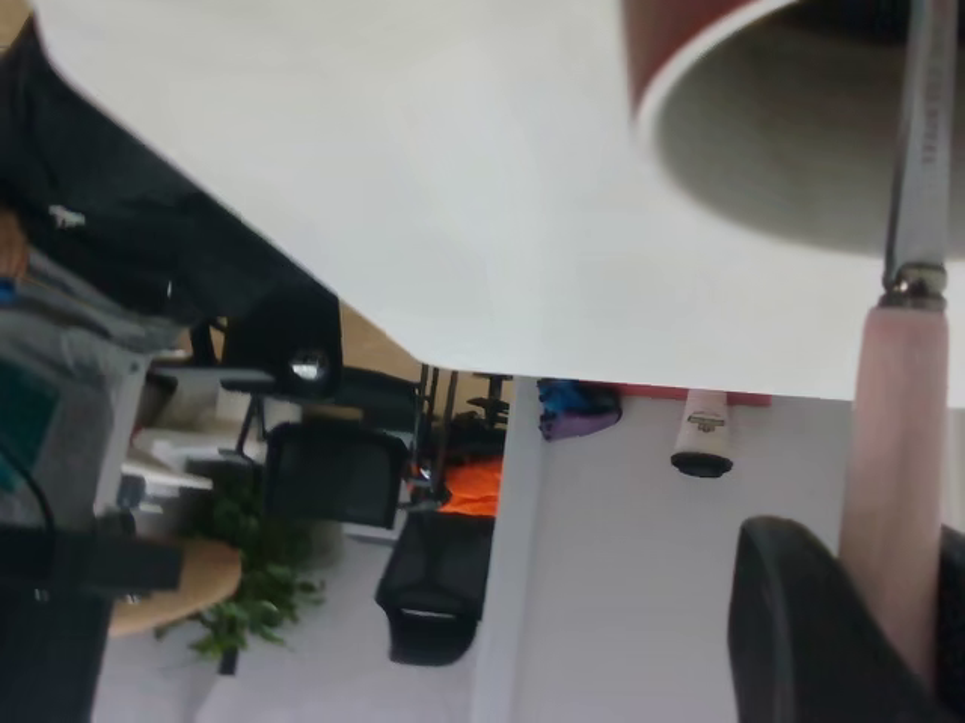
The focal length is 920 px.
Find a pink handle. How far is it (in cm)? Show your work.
Location: (885, 405)
Edges: (885, 634), (902, 309)
Span in pixels = sqrt((902 - 885)^2 + (634 - 309)^2) = 325 px
True span ≈ 3.8 cm
Depth = focal length * true span / span in pixels = 920 * 3.8 / 325 = 10.8 cm
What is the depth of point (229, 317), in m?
1.32
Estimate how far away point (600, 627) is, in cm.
132.9
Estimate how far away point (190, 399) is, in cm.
459.8
